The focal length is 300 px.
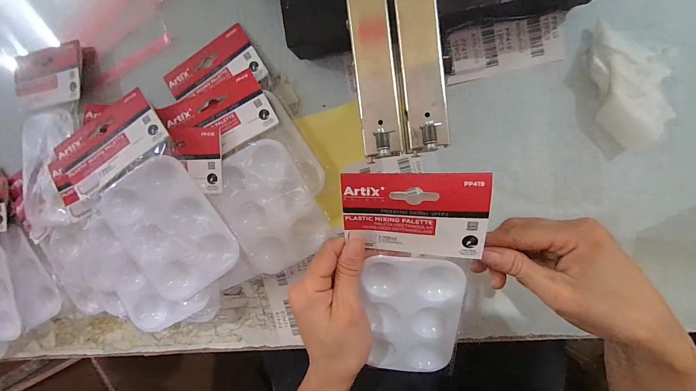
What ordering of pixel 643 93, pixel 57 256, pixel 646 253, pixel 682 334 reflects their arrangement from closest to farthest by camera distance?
pixel 682 334 → pixel 643 93 → pixel 646 253 → pixel 57 256

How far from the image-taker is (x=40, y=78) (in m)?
0.330

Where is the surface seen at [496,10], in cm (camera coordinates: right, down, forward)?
(11.8, -14.7, 23.7)

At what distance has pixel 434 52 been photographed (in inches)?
7.28

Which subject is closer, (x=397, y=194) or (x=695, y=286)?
(x=397, y=194)

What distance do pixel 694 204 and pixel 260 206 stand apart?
40.5 centimetres

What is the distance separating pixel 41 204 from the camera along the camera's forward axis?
1.086 ft

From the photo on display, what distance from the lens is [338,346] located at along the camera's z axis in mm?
207

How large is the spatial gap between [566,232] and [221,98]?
1.042 feet

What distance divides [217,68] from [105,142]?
0.418 ft

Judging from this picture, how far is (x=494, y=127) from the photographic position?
288 millimetres

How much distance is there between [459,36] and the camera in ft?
0.927

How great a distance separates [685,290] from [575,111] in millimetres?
200

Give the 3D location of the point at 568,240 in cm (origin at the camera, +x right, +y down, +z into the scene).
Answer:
(14.6, 3.0, 19.8)

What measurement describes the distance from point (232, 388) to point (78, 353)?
0.827 feet

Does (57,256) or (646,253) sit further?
(57,256)

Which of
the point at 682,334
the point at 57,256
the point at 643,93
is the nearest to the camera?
the point at 682,334

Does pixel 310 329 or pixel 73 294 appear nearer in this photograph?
pixel 310 329

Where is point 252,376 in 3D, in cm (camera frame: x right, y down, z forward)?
(-17.9, 33.7, 55.7)

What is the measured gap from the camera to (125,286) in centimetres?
29.5

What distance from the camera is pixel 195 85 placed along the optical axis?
31.2 centimetres

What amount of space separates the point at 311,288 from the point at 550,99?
0.273 metres

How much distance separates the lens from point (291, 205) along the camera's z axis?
0.984 ft
